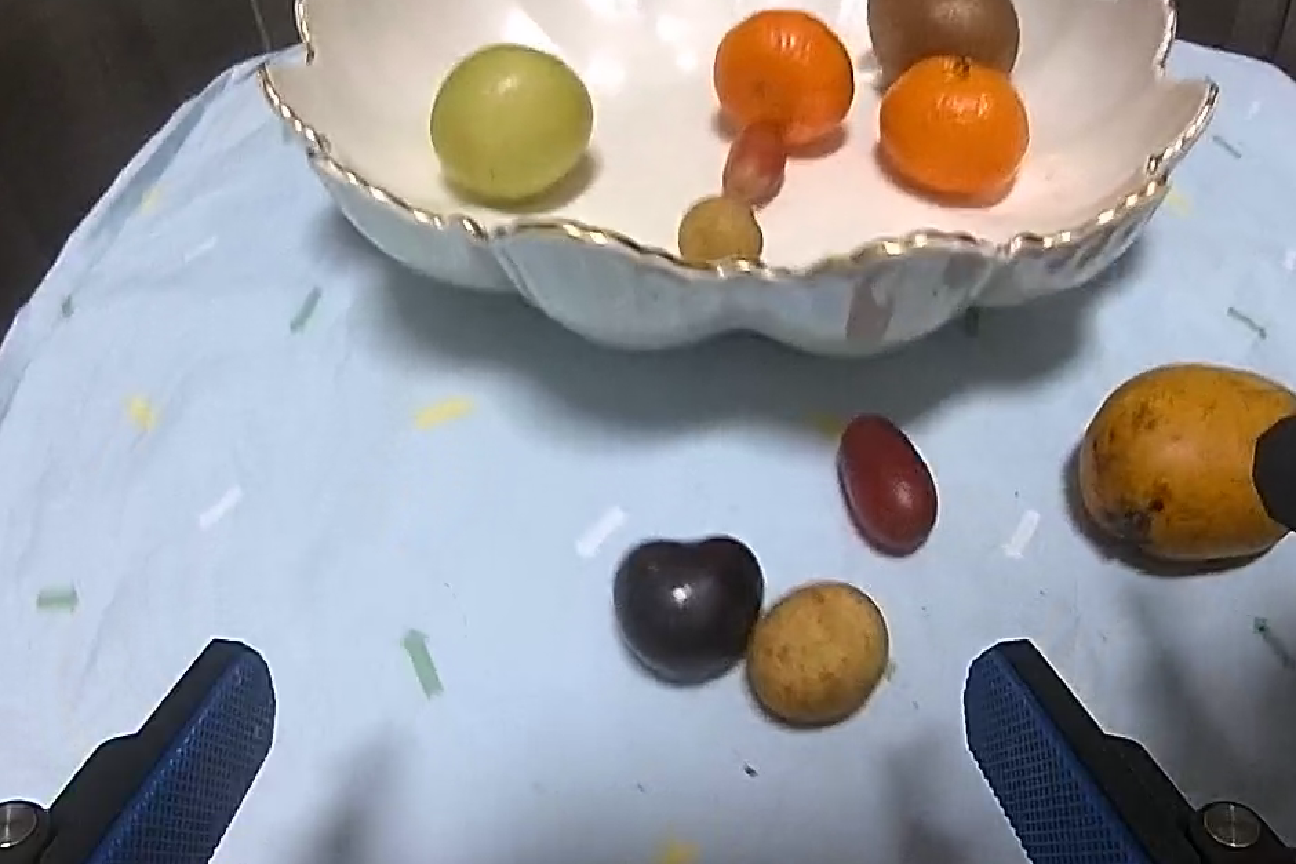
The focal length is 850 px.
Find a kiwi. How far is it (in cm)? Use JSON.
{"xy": [942, 11], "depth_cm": 24.6}
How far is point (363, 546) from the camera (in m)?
0.188
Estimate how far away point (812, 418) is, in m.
0.204
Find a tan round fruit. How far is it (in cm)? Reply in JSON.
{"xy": [818, 652], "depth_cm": 14.3}
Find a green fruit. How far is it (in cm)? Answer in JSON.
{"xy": [512, 120], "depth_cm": 22.7}
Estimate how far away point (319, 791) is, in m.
0.150
